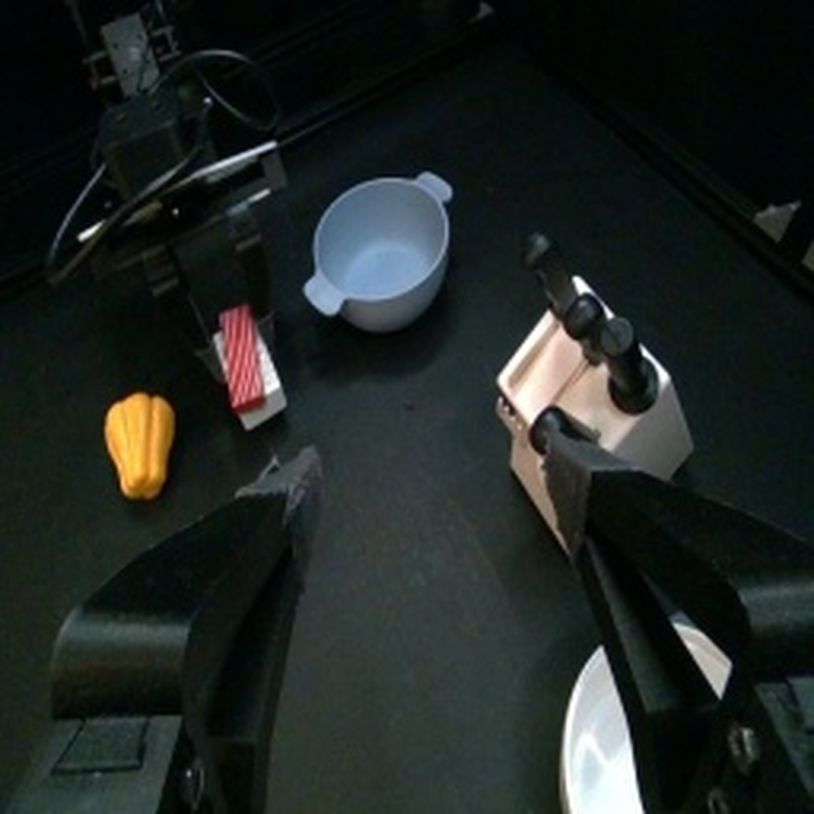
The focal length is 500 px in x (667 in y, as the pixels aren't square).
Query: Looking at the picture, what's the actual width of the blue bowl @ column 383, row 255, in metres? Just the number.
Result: 0.132
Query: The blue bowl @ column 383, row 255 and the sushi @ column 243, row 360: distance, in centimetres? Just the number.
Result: 17.2
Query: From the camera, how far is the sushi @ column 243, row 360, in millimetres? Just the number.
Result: 429
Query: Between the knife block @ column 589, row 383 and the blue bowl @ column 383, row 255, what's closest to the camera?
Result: knife block
